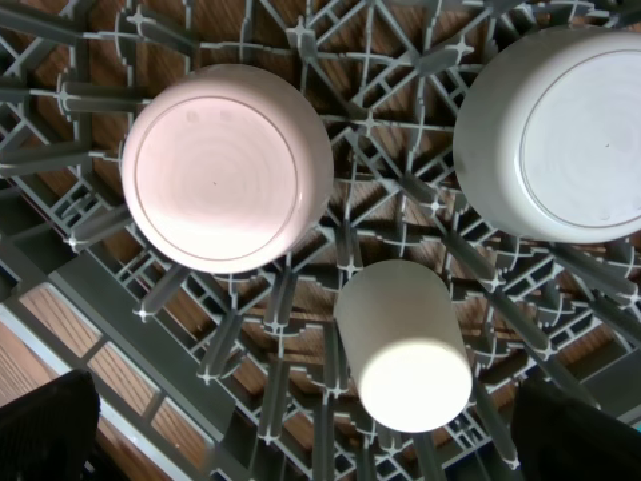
Between point 454,146 and point 23,446, the one that lies farther from the camera is point 454,146.
Relative to the camera, point 122,269 sits at a depth of 0.310 metres.
Looking through the camera, point 369,64 is about 0.274 metres away.
From point 198,64 to point 122,269 it is 0.153 metres.
Measured from the camera, the closer of point 198,64 and point 473,99 is point 473,99.
